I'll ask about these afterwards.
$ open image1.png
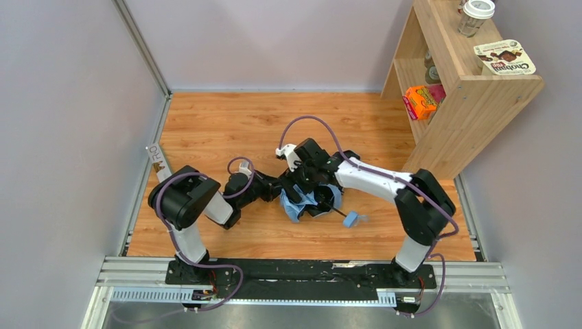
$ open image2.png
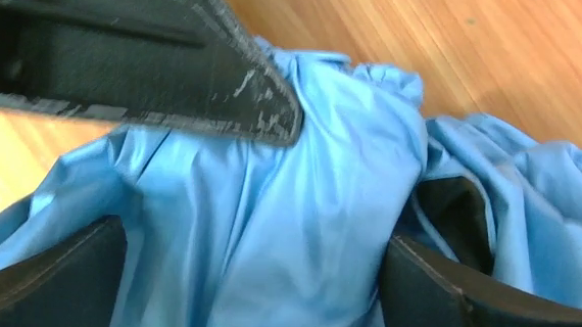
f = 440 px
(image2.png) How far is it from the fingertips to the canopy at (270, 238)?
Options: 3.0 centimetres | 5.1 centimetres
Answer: 3.0 centimetres
